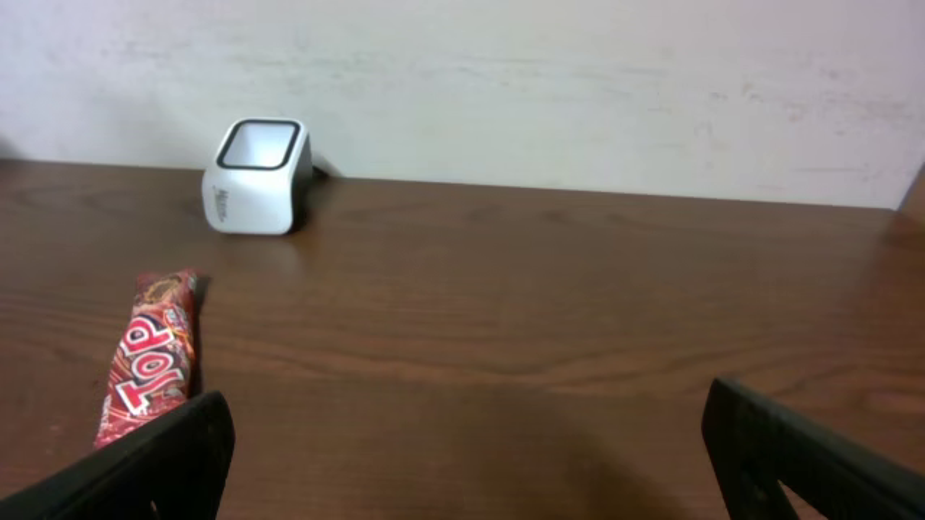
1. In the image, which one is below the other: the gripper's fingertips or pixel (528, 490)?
Pixel (528, 490)
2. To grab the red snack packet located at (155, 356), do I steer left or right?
Left
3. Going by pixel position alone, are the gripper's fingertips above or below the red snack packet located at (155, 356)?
Below
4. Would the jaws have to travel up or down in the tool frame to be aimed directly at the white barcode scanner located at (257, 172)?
Down
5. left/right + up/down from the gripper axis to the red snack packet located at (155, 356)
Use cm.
Left 19.8cm and down 11.3cm
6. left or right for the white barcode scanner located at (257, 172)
Left
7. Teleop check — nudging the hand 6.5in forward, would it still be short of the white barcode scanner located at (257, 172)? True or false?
True
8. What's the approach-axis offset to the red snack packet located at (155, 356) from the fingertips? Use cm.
17.6cm
